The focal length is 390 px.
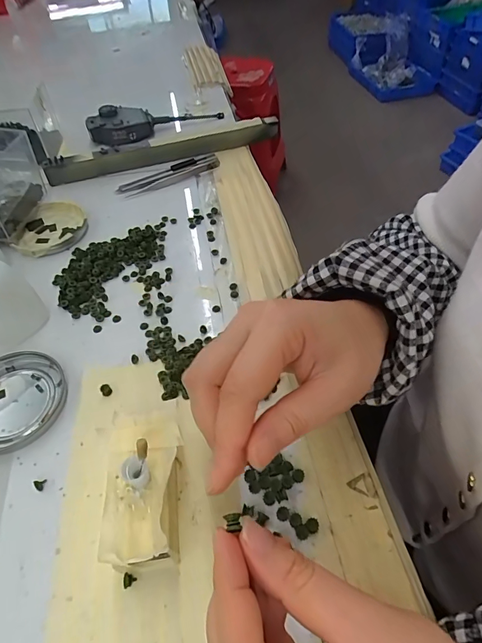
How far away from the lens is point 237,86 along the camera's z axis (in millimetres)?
1454

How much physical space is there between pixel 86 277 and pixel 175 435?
0.199 m

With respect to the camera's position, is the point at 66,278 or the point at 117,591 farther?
the point at 66,278

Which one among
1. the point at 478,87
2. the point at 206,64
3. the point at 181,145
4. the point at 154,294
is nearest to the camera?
the point at 154,294

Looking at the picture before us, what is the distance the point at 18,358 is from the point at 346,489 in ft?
0.863

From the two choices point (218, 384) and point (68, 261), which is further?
point (68, 261)

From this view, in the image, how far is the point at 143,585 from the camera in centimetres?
21.5

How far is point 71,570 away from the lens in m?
0.221

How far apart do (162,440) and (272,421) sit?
3.51 inches

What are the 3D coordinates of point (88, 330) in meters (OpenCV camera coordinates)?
(-0.130, 0.008, 0.331)

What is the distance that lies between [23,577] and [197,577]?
9.9cm

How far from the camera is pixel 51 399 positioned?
288mm

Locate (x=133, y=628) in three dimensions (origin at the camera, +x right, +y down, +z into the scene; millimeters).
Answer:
(-56, 161, 204)

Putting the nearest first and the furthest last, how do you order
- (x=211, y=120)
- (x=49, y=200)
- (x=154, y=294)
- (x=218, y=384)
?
(x=218, y=384)
(x=154, y=294)
(x=49, y=200)
(x=211, y=120)

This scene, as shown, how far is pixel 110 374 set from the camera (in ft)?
0.981

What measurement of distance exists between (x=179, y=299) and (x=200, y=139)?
0.251 meters

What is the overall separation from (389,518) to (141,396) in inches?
7.27

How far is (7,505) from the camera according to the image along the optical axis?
24.4 cm

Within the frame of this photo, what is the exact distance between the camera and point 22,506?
9.56 inches

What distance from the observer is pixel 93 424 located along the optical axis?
27.5 cm

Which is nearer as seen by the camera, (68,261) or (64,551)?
(64,551)

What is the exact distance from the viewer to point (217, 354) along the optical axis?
0.628ft

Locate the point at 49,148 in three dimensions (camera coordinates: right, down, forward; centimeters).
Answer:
(-27.6, -24.9, 55.9)
